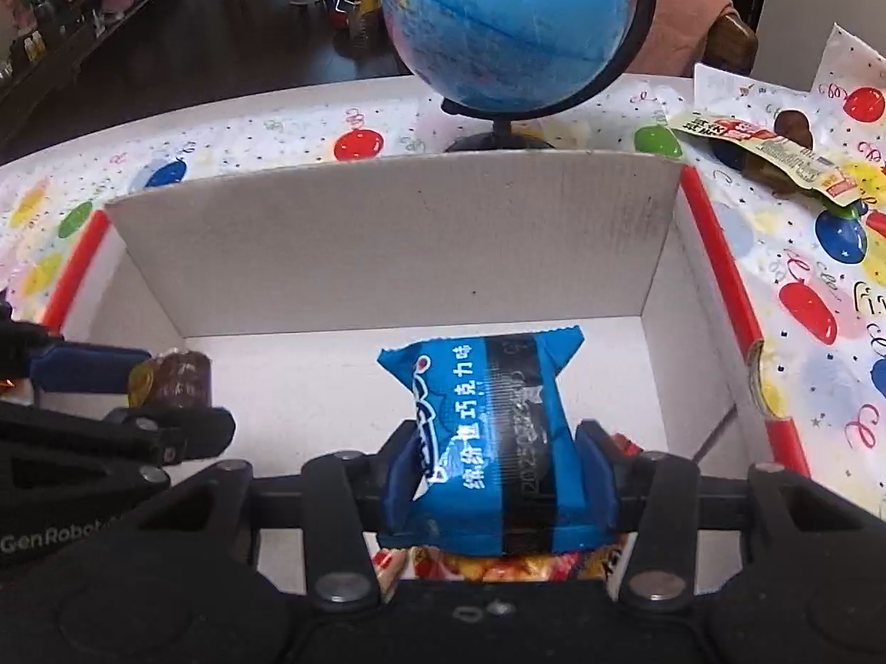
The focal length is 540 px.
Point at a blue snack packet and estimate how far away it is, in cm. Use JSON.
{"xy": [486, 437], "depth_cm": 12.7}
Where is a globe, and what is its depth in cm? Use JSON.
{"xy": [514, 1], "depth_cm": 21.2}
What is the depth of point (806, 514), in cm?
7.5
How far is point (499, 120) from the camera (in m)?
0.330
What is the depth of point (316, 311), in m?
0.275
